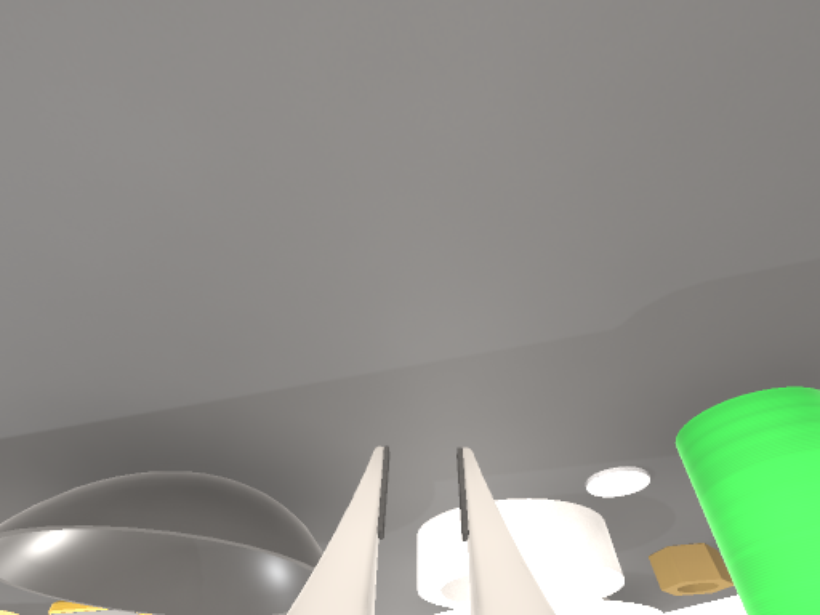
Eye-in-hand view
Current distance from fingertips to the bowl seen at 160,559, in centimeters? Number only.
17.1
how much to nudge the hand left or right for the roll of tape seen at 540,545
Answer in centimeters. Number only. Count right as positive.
5.0
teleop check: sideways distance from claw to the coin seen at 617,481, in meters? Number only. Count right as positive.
0.081
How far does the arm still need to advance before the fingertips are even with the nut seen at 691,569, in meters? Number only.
0.010
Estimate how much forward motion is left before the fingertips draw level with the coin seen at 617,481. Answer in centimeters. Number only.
1.6
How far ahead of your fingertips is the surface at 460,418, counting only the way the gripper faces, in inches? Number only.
0.6
